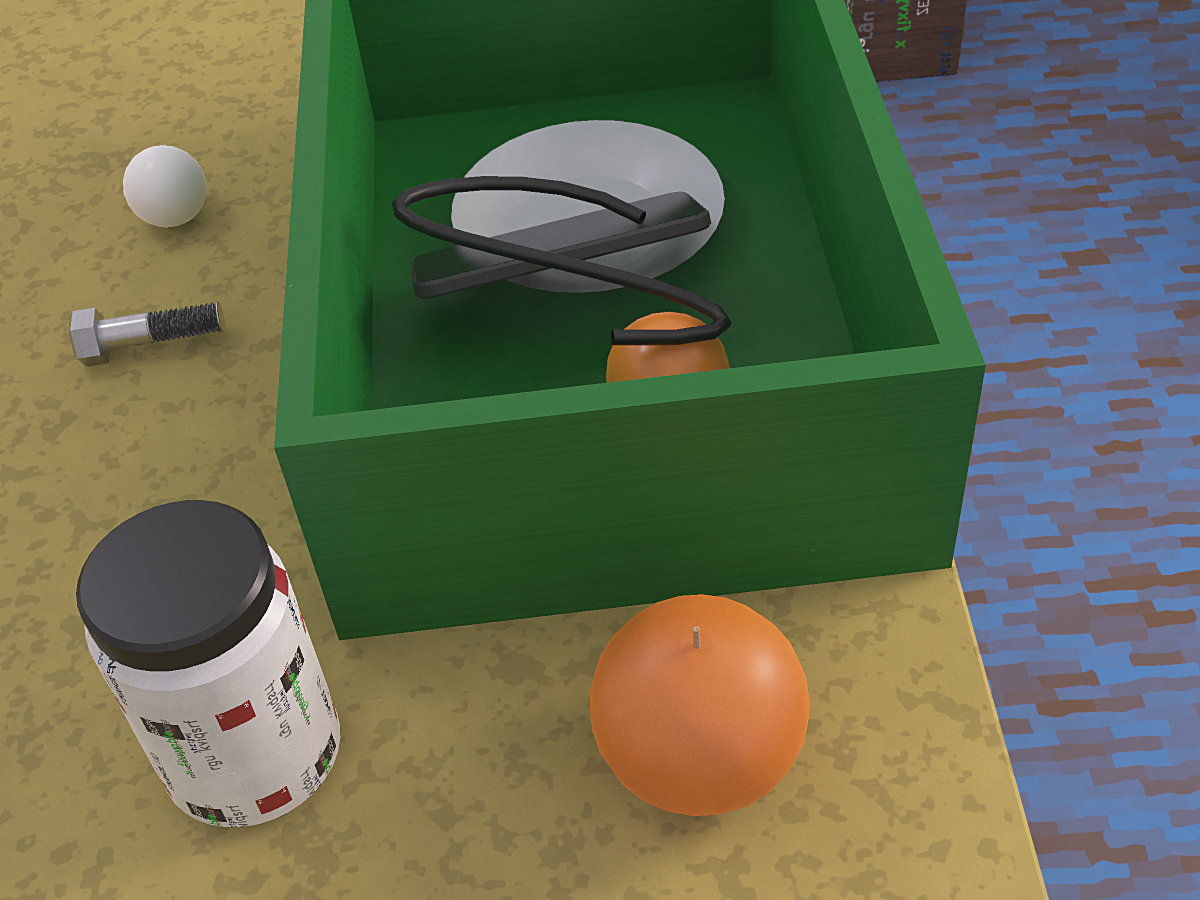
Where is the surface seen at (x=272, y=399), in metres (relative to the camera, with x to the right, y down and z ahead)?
(-0.159, -0.025, 0.732)

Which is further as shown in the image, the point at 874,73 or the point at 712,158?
the point at 874,73

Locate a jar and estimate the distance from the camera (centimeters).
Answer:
(210,661), 50.2 centimeters

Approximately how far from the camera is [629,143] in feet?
2.705

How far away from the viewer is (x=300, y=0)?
0.981 meters

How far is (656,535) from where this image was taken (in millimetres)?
601

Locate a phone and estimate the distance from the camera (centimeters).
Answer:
[560,241], 71.5 centimeters

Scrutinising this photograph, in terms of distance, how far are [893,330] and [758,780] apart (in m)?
0.208

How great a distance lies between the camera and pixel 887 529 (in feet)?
2.011

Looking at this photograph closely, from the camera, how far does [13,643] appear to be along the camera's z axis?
643 millimetres

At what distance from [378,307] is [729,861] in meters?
0.350

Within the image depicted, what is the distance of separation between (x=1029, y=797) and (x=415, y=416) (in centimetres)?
99.8

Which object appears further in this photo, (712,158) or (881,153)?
(712,158)

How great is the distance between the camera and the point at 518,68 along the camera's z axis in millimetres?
861

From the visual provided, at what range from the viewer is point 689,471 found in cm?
57.5

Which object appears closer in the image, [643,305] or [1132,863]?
[643,305]

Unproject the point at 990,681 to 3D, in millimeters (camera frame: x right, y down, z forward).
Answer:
(378, 224, 1458)

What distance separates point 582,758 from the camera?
58.6 centimetres

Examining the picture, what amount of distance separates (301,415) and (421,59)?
36.2 cm
